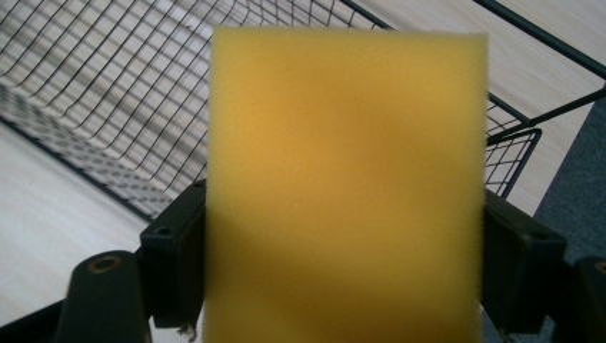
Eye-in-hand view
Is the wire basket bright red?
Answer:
No, the wire basket is black.
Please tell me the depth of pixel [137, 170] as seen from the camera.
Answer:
8.8 inches
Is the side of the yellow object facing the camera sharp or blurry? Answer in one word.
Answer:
Blurry
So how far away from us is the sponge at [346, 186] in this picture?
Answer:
2.8 inches
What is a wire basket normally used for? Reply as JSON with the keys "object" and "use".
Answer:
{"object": "wire basket", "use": "holding or carrying items"}
